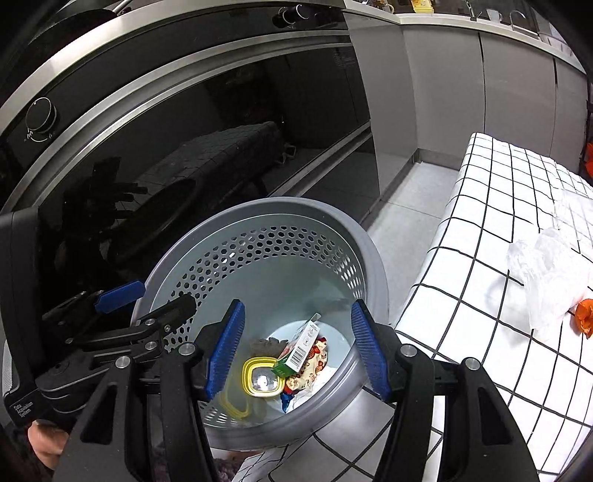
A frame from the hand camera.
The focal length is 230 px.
### Which is further off, the glossy black oven door @ 208,156 or the spot at pixel 175,89?
glossy black oven door @ 208,156

### Are the camera and the spot at pixel 446,307 separated by more than 10 cm?
Yes.

### Is the spot at pixel 266,369 at less than 59 cm from the camera?
Yes.

### Say which is more distant from the camera: the spot at pixel 384,204 or the spot at pixel 206,349.
spot at pixel 384,204

